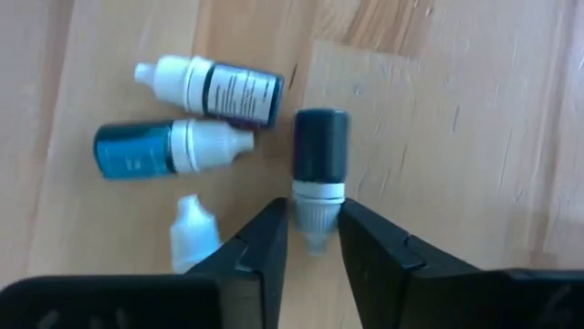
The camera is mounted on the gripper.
the dark bottle located at 319,160–the spot at pixel 452,209 distance: 6cm
distance camera to the dark bottle located at 319,160: 9cm
camera-to-spot at pixel 100,233 distance: 11cm
closest to lens, the spot at pixel 94,286 or the spot at pixel 452,209: the spot at pixel 94,286
the spot at pixel 124,86 depth value: 11cm
range the spot at pixel 492,171 to the spot at pixel 100,233: 15cm
range the spot at pixel 124,86 to the spot at pixel 94,286: 9cm
